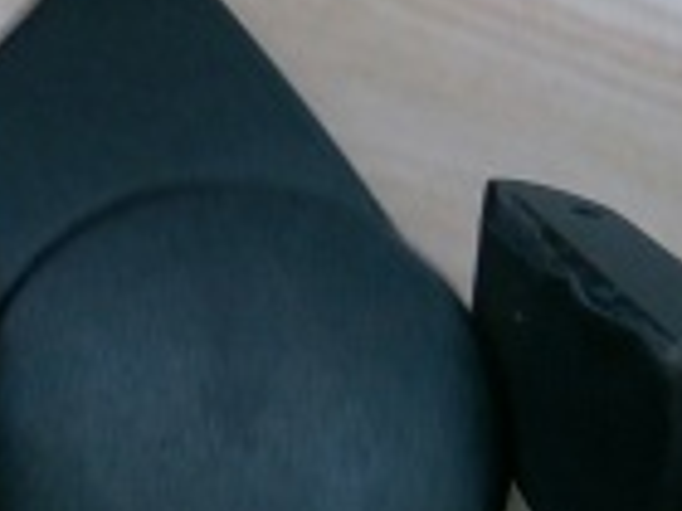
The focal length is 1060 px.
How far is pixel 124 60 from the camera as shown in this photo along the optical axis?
10.7cm

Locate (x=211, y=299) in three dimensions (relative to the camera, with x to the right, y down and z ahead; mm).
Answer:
(-11, 4, 90)

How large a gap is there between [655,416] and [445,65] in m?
0.07

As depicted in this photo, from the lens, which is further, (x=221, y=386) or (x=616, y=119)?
(x=616, y=119)

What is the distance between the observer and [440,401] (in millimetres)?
89

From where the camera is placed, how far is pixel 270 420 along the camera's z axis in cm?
8.5

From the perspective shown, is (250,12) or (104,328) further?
(250,12)

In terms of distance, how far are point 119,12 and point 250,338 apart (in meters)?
0.04

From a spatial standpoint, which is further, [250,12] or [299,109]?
[250,12]

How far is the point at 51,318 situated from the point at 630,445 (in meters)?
0.04

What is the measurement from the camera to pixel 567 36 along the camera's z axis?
13.8 cm

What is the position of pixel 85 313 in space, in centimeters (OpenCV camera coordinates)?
(-2.2, 0.5, 8.8)

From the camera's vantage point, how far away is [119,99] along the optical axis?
10.3 centimetres

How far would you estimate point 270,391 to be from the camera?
86mm

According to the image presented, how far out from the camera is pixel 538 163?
12.9cm

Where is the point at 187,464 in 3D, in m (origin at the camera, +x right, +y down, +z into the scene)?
(-0.012, 0.016, 0.082)

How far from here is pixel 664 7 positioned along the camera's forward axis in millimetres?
142

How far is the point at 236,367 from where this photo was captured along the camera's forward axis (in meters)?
0.09

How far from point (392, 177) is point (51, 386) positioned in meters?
0.06

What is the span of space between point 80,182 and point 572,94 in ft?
0.21
